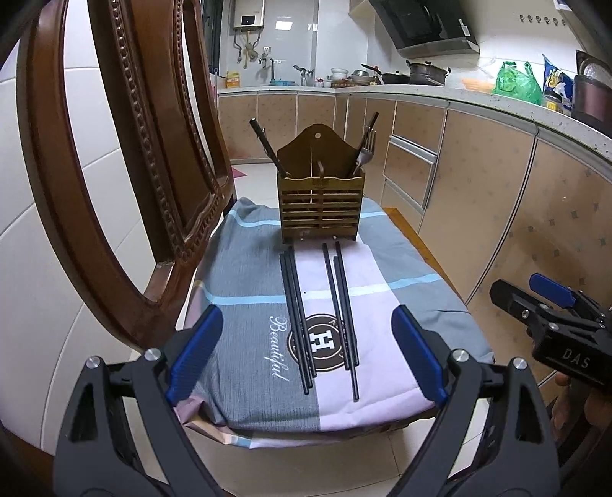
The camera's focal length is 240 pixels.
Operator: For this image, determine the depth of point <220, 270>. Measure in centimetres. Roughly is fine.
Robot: 36 cm
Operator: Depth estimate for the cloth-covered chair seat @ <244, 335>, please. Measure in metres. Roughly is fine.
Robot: 0.26 m
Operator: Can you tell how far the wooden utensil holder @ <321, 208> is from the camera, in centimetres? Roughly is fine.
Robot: 39 cm
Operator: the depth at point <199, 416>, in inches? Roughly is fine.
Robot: 6 in
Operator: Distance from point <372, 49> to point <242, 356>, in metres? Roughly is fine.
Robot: 2.71 m
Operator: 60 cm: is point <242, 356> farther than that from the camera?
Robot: nope
